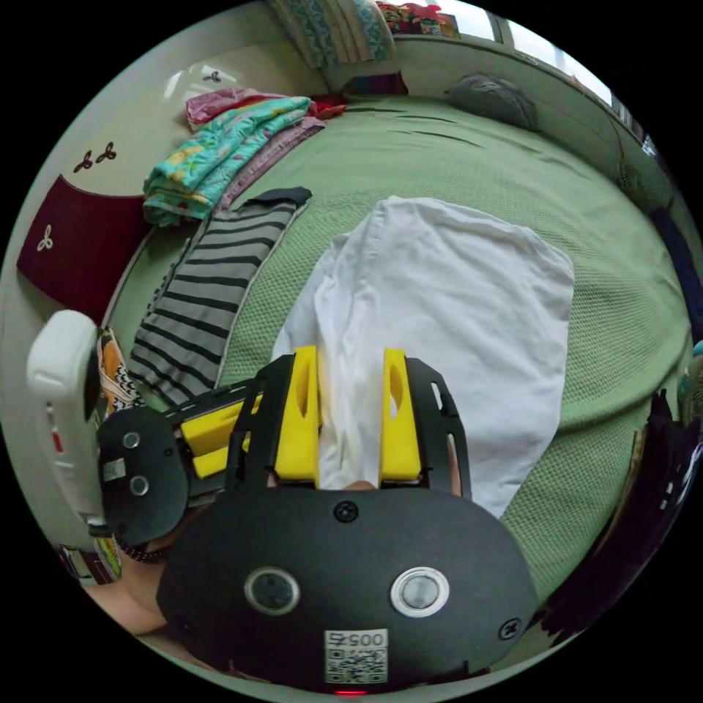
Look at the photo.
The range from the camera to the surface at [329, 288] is 9 inches.
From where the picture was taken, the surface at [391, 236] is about 9 inches away.
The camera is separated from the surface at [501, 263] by 8 inches.
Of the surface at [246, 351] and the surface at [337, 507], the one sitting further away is the surface at [246, 351].
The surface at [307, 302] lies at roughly 9 inches from the camera.
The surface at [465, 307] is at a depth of 8 inches.
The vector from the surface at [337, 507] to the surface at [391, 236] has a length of 10 inches.
